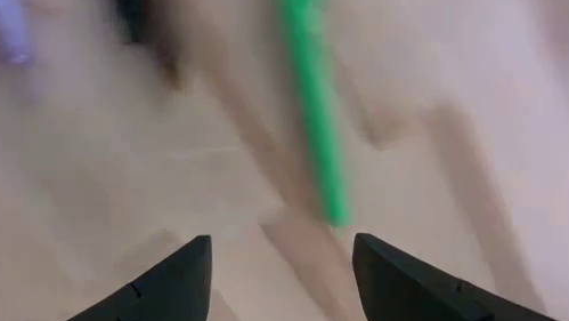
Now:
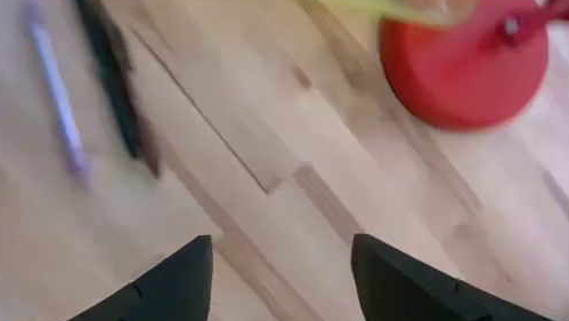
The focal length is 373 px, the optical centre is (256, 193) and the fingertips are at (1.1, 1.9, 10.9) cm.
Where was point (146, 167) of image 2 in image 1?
[155, 62]
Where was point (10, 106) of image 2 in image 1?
out of view
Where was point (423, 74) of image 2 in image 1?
out of view
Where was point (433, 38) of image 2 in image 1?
out of view
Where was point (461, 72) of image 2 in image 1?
out of view
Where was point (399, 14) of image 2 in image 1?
out of view
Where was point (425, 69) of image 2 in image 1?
out of view
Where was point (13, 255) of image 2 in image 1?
out of view
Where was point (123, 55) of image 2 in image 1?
out of view
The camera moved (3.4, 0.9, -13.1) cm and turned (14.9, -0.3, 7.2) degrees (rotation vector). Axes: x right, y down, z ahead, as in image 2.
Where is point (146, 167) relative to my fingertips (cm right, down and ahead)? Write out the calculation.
Same point in image 1: (155, 62)
Lens distortion: small
Corrected for the turn = (155, 62) rotated by (-14.9, 0.3, -7.2) degrees = (153, 176)
Parallax in y = 176 − 167 = 9 px, too small to triangulate
Estimated depth ≈ 27.3 cm
Right of the camera = (x − centre x) × depth / focal length = (146 − 256) × 27.3 / 373 = -8.1 cm
Down from the camera = (y − centre y) × depth / focal length = (167 − 193) × 27.3 / 373 = -1.9 cm
From the fingertips = (right, down, depth) − fingertips = (-8.1, -1.9, 27.3) − (1.1, 1.9, 10.9) = (-9.2, -3.8, 16.4) cm
If I closed now, would that point be between the fingertips? no
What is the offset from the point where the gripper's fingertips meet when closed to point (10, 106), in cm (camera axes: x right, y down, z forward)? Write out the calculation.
Same point in image 1: out of view, so can't triangulate
Estimated depth ≈ 25.8 cm
Right of the camera ≈ -17.2 cm
Down from the camera ≈ -6.1 cm
From the fingertips = (right, down, depth) − fingertips = (-17.2, -6.1, 25.8) − (1.1, 1.9, 10.9) = (-18.3, -8.0, 14.9) cm
If I closed now, would that point be between the fingertips? no
